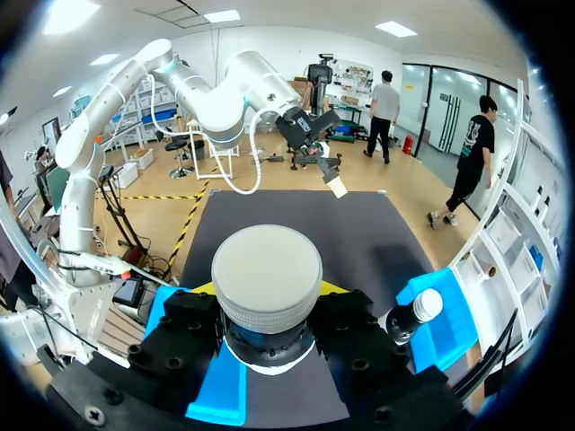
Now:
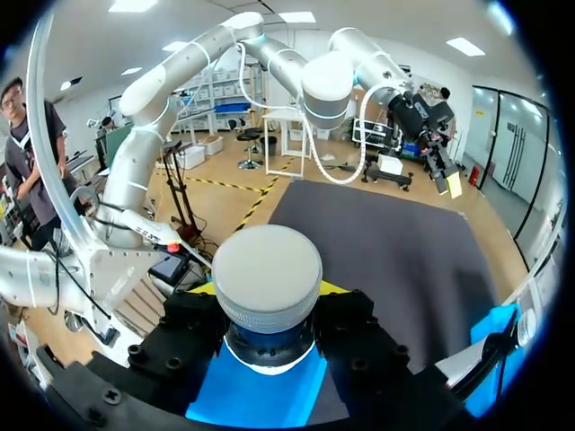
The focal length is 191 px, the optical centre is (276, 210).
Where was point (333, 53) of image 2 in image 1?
[227, 79]
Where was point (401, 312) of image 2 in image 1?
hidden
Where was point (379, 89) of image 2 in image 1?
[264, 112]
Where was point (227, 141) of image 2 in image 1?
[157, 152]
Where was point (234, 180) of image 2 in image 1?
[169, 191]
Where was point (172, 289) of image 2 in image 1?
[136, 311]
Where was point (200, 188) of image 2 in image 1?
[138, 205]
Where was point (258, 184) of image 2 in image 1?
[191, 191]
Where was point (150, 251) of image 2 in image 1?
[109, 283]
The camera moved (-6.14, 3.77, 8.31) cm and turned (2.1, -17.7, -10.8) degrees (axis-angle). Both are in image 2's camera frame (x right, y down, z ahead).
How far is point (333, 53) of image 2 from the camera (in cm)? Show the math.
Same point in image 1: (227, 79)
Lens distortion: too large to triangulate
Estimated depth: about 25.6 cm
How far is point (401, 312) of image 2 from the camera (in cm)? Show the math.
Same point in image 1: hidden, so can't triangulate
Estimated depth: about 24.3 cm
